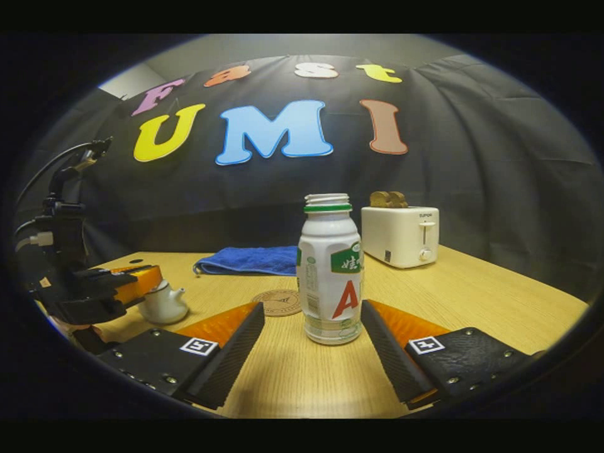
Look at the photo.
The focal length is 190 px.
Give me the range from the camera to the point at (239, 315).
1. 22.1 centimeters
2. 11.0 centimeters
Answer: 2
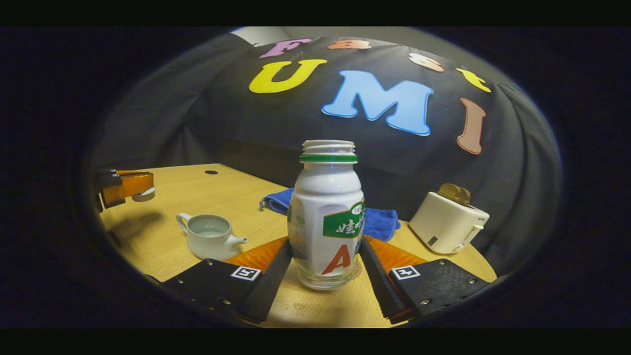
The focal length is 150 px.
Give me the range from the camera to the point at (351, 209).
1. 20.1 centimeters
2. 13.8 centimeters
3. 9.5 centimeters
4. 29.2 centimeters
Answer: 3
